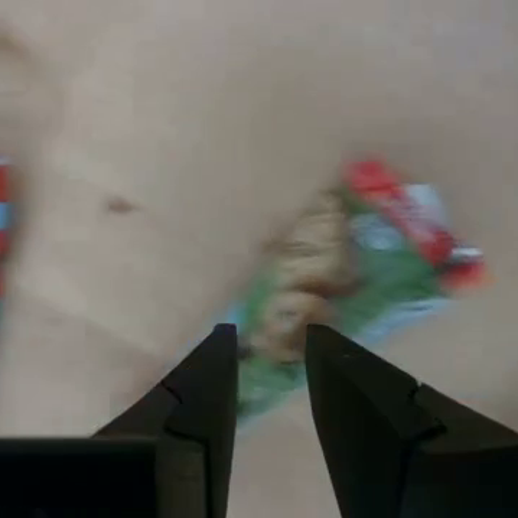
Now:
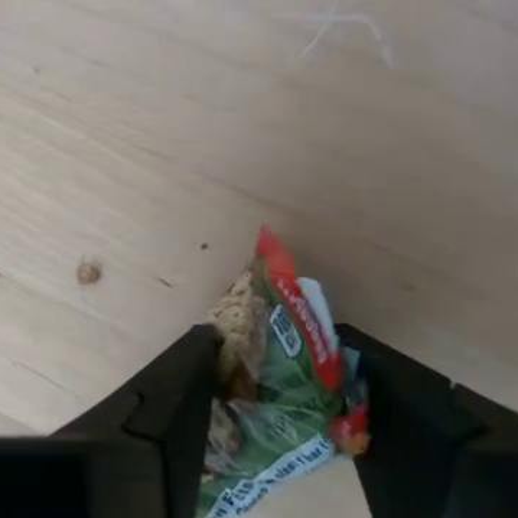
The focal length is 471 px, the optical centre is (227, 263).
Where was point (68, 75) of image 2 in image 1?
[232, 51]
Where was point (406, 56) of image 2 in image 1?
[479, 65]
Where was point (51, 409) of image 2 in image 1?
[155, 325]
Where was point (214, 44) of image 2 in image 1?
[351, 41]
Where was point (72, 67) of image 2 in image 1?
[237, 44]
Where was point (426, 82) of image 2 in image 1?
[490, 83]
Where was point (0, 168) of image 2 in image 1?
[156, 118]
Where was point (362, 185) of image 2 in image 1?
[438, 150]
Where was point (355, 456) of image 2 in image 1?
on the gripper
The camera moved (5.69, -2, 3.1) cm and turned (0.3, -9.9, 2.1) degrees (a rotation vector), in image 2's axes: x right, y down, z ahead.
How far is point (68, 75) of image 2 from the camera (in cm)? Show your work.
In image 1: (232, 51)
Lens distortion: small
With the camera's turn undone = (232, 51) rotated by (-0.3, 9.9, -2.1) degrees = (306, 49)
Shift in x = 306 - 68 = 238 px
Pixels from centre = 306 - 227 = 79 px
Depth = (focal length * move right - pixels from centre * move ahead) / shift = (471 * 5.69 - 79 * 3.1) / 238 = (2679.99 - 244.9) / 238 = 2435.09 / 238 = 10.2 cm
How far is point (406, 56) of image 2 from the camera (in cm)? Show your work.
In image 1: (479, 65)
Lens distortion: small
With the camera's turn undone = (479, 65) rotated by (-0.3, 9.9, -2.1) degrees = (586, 33)
Shift in x = 586 - 406 = 180 px
Pixels from centre = 586 - 227 = 359 px
Depth = (focal length * move right - pixels from centre * move ahead) / shift = (471 * 5.69 - 359 * 3.1) / 180 = (2679.99 - 1112.9) / 180 = 1567.09 / 180 = 8.7 cm
